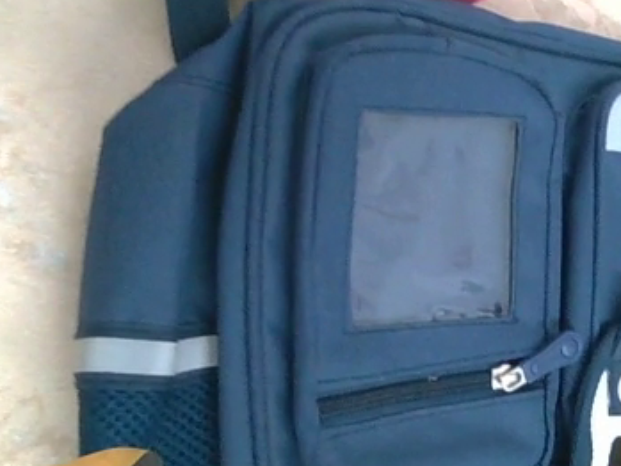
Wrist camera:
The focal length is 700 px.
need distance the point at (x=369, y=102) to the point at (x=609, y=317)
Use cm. About 14.4 cm.
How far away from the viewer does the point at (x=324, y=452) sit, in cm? About 23.2 cm.
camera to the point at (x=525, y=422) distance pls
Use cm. About 27.4 cm.
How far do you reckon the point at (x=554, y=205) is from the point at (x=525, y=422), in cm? About 9.1 cm.
